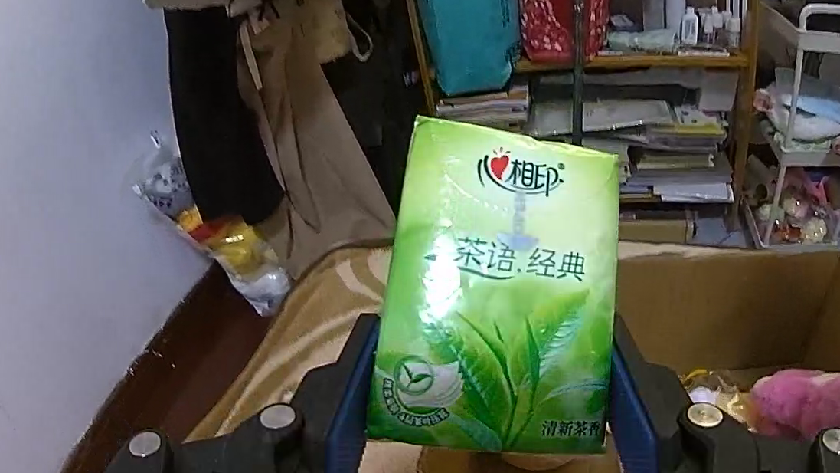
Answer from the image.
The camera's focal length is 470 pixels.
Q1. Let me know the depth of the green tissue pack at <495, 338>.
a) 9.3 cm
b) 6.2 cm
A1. a

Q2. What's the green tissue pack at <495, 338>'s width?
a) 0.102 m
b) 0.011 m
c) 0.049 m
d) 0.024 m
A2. c

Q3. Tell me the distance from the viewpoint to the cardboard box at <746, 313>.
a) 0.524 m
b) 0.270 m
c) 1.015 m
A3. b

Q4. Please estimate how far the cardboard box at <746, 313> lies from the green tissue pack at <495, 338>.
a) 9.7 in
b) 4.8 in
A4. a

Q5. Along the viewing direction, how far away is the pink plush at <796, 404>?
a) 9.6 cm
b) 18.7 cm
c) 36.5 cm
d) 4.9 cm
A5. b

